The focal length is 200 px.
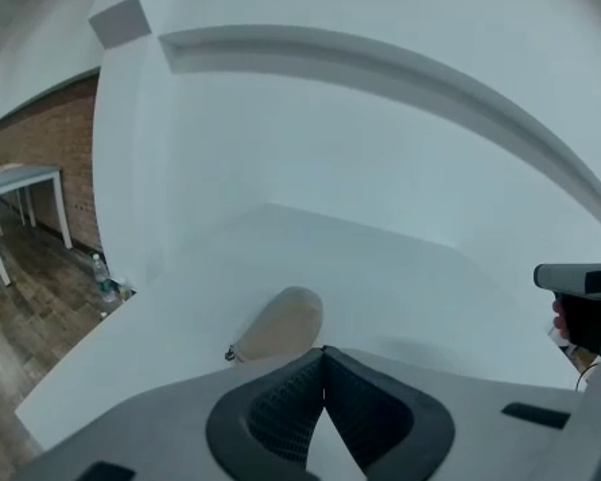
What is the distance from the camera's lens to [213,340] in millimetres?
258

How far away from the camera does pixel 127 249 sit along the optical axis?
1016mm

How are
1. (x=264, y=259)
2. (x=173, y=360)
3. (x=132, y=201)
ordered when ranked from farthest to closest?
(x=132, y=201), (x=264, y=259), (x=173, y=360)

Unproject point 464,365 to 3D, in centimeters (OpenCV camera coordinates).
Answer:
(28.4, 22.0, 25.8)

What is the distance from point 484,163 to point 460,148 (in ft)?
0.502

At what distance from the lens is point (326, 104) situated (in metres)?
0.768

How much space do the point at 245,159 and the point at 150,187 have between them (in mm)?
544

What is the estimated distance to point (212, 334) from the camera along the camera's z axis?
26.6 cm

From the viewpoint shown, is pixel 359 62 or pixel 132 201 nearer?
pixel 359 62

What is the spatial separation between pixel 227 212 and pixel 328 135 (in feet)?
2.038

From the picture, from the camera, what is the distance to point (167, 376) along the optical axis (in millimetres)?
193

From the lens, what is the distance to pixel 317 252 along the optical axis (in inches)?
22.69

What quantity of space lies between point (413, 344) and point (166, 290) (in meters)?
0.446

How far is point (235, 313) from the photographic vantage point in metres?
0.313

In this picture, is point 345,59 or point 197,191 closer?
point 345,59

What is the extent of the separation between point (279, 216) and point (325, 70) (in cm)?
65.1

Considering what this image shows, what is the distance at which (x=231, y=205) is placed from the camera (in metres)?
1.016

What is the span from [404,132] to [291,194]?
1.890ft

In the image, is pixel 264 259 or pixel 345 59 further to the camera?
pixel 345 59

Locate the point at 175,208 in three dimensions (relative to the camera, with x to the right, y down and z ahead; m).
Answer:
(-0.714, -0.187, 1.077)

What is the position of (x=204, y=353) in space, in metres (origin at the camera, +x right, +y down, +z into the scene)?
(-0.128, 0.147, 0.235)

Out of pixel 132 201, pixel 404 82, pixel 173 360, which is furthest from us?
pixel 132 201

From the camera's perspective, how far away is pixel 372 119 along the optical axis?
75.8 centimetres
